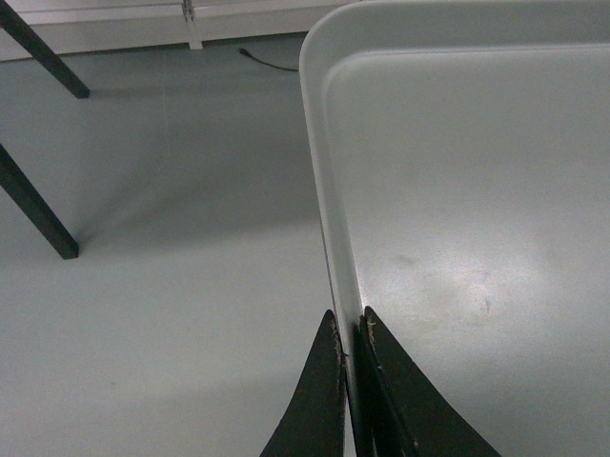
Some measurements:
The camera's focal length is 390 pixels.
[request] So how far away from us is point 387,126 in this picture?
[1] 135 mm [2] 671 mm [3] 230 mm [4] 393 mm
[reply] 1
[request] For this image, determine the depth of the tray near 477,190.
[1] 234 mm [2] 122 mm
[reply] 2
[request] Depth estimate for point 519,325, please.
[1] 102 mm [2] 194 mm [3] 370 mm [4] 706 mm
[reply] 1
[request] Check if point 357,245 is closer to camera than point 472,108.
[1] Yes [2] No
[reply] 1
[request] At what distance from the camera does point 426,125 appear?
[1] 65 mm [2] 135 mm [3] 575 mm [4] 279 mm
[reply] 2
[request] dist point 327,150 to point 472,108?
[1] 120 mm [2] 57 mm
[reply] 2
